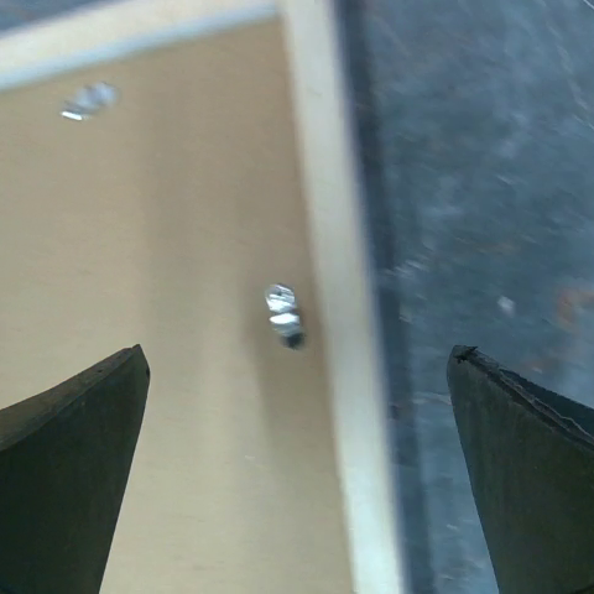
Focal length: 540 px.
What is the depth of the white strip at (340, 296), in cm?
19.6
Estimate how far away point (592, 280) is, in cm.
16.9
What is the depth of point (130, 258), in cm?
21.1
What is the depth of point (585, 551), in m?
0.078
